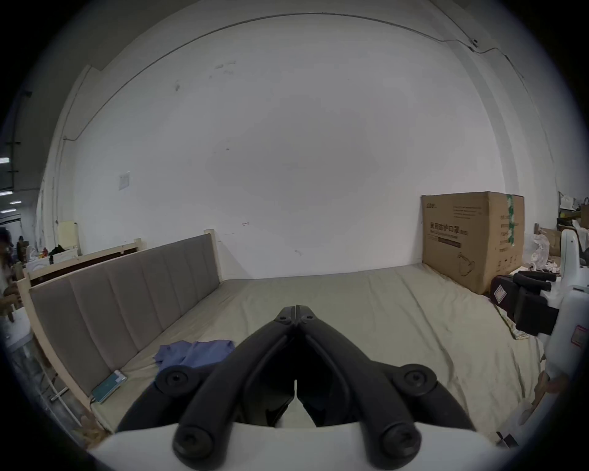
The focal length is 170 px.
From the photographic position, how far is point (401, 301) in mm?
658

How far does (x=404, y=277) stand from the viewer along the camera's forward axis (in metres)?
0.89

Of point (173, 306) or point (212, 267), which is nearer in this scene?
point (173, 306)

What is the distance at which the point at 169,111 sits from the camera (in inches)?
40.09

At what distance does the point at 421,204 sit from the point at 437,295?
704mm

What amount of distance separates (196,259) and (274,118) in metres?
1.04

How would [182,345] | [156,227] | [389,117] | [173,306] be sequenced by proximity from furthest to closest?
1. [156,227]
2. [389,117]
3. [173,306]
4. [182,345]

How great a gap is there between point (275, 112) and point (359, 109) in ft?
1.96

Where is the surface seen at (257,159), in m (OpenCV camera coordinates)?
(-0.243, -0.505, 1.065)

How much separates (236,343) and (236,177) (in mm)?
983

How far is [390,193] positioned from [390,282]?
1.920 feet

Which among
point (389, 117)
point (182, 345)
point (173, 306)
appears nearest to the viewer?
point (182, 345)

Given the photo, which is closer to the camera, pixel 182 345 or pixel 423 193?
pixel 182 345

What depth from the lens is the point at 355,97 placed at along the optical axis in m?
0.94

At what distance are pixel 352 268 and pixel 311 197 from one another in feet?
1.81

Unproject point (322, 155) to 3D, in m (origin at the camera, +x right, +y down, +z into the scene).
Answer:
(0.181, -0.524, 1.036)

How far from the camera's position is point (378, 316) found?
23.26 inches

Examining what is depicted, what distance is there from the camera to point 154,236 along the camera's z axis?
1192 millimetres

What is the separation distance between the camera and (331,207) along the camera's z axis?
1085 millimetres

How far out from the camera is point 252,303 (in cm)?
81.6

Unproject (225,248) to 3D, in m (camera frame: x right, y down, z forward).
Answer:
(-0.493, 0.084, 1.170)

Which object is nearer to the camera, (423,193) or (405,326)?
(405,326)

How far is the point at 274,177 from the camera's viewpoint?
1078mm
